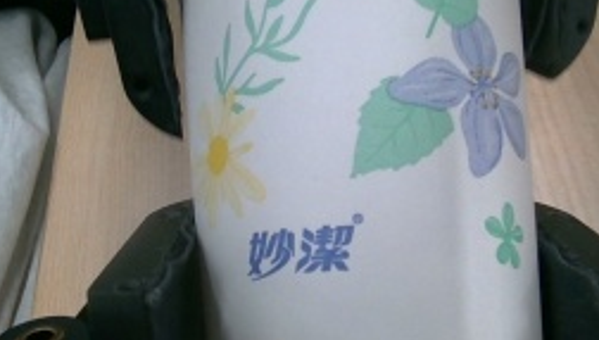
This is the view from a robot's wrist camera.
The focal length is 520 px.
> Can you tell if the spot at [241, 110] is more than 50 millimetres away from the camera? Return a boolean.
true
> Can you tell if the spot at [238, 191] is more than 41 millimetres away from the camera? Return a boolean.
true
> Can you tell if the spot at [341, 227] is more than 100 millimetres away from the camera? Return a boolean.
false
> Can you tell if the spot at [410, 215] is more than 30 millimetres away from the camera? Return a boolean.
true
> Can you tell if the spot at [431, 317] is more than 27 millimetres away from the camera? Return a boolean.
true
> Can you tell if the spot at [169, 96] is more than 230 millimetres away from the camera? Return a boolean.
false
